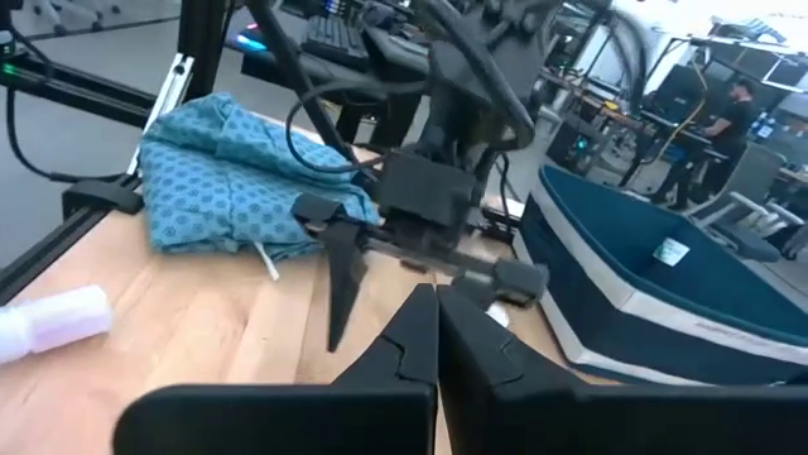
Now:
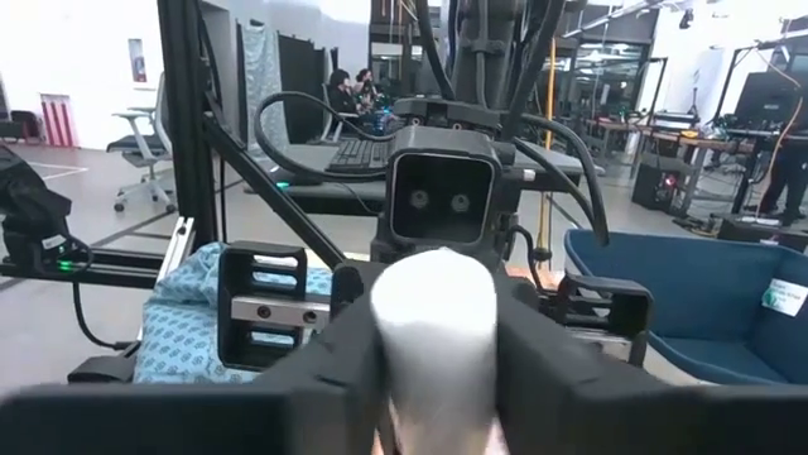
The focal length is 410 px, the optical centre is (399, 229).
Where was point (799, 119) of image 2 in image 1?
[696, 118]
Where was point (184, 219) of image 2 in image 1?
[183, 57]
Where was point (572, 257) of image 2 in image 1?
[549, 190]
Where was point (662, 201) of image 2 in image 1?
[570, 160]
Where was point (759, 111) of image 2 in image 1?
[670, 102]
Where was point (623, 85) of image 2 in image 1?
[568, 39]
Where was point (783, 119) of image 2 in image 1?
[684, 114]
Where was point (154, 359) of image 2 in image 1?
[171, 195]
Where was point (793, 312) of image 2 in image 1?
[672, 264]
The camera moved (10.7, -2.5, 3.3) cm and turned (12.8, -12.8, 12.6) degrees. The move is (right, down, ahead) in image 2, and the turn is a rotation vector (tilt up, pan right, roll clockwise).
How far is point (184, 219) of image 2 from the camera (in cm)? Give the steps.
Same point in image 1: (183, 57)
Lens distortion: small
With the camera's turn undone = (183, 57) rotated by (-12.8, 12.8, -12.6) degrees = (279, 201)
Shift in x = 279 − 184 = 95 px
Pixels from centre = 279 − 399 = -120 px
Depth = (focal length × move right − pixels from centre × move ahead) ÷ shift = (410 × 10.7 − (-120) × 3.3) ÷ 95 = (4387 − (-396)) ÷ 95 = 4783 ÷ 95 = 50.3 cm
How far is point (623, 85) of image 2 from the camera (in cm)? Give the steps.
Same point in image 1: (568, 39)
Lens distortion: small
With the camera's turn undone = (568, 39) rotated by (-12.8, 12.8, -12.6) degrees = (627, 85)
Shift in x = 627 − 623 = 4 px, too small to triangulate
Depth by eye ≈ 487.5 cm
